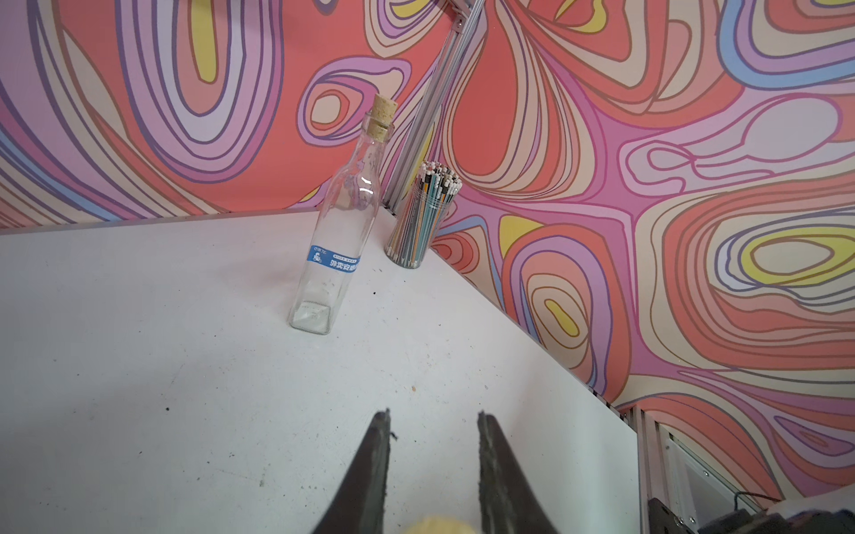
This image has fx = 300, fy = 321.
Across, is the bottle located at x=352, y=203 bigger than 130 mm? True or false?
false
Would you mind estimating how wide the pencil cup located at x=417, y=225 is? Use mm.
around 78 mm
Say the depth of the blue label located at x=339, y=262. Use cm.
around 32.9 cm
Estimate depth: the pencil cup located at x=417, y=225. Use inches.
around 22.1 in
